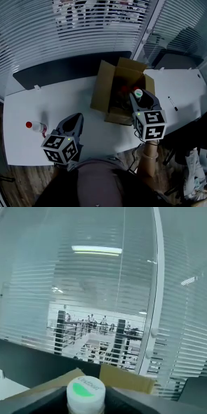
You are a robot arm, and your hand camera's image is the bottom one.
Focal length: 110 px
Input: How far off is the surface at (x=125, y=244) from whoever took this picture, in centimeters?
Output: The camera is 49.9 centimeters from the surface at (x=125, y=244).
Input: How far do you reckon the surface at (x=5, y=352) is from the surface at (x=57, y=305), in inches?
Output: ~15.7 inches
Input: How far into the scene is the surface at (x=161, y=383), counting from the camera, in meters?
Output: I'd estimate 0.410 meters.
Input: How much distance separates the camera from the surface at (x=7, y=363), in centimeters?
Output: 38.8 centimeters, roughly.
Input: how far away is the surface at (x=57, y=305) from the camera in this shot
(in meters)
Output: About 0.494 meters.
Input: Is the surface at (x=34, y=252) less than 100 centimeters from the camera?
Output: Yep.
